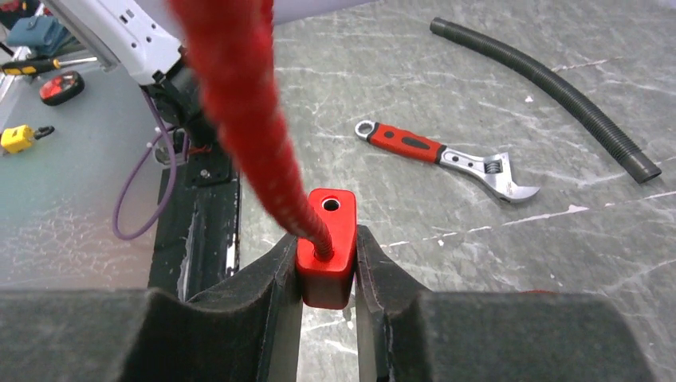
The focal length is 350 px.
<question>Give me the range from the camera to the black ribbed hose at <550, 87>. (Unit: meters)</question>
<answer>roughly 0.486 meters</answer>
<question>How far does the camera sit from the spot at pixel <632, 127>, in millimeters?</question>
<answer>roughly 446 millimeters</answer>
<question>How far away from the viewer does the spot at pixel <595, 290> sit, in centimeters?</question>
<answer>roughly 36.0 centimeters</answer>
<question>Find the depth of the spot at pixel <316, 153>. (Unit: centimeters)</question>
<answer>roughly 51.4 centimeters</answer>
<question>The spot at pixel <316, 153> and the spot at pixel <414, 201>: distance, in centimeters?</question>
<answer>roughly 16.3 centimeters</answer>
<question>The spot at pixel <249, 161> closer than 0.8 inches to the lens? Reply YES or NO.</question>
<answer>NO</answer>
